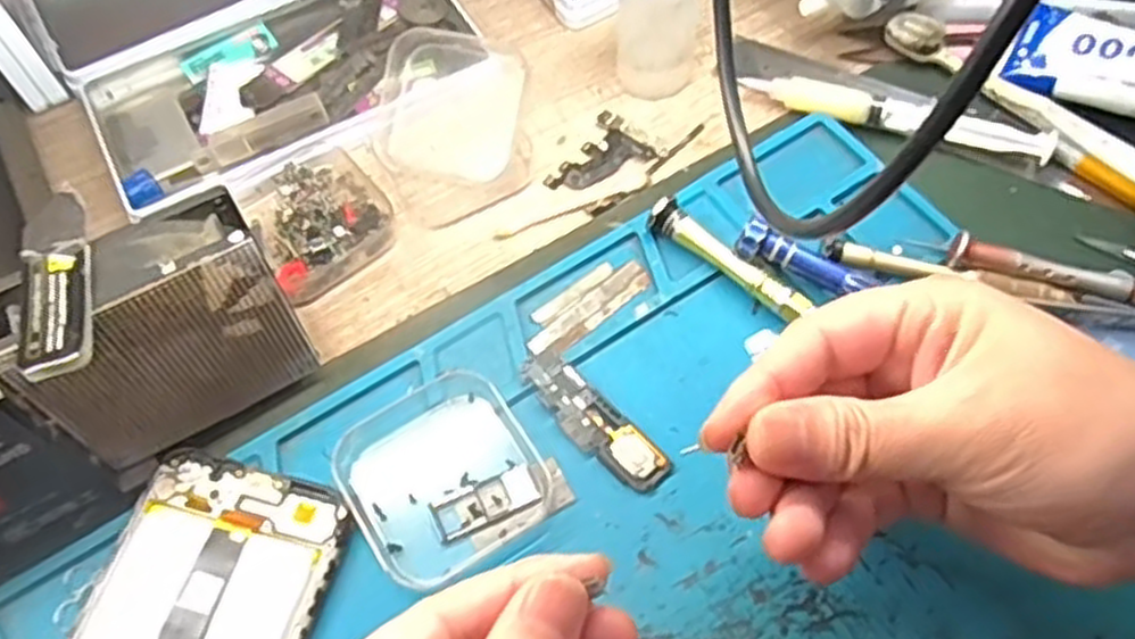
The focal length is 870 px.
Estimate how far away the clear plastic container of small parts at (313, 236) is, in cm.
36.7
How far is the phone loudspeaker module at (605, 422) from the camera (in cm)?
31.8
